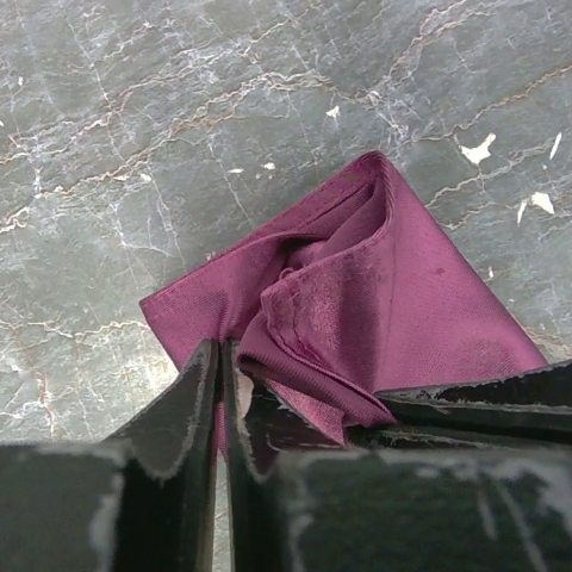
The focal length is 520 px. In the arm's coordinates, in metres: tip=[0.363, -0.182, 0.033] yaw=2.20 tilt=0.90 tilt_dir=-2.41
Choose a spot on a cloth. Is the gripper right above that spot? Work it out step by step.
Cloth: pixel (358, 306)
Going straight down, the gripper lands at: (229, 345)
Offset right in the picture ≈ 0.036 m
Offset up in the picture ≈ 0.014 m
Picture right, in the arm's axes = (cos(yaw), sin(yaw)) = (cos(2.20), sin(2.20)) = (-0.589, 0.808)
Picture up, in the arm's axes = (-sin(yaw), cos(yaw)) = (-0.808, -0.589)
Move = offset right × picture right + offset up × picture up = 0.036 × (-0.589, 0.808) + 0.014 × (-0.808, -0.589) = (-0.033, 0.021) m
New position = tip + move = (0.363, -0.182) + (-0.033, 0.021) = (0.330, -0.161) m
Distance to move = √((-0.033)² + 0.021²) = 0.039 m
Lined up (within 0.02 m)? 0.039 ≥ 0.02, so no
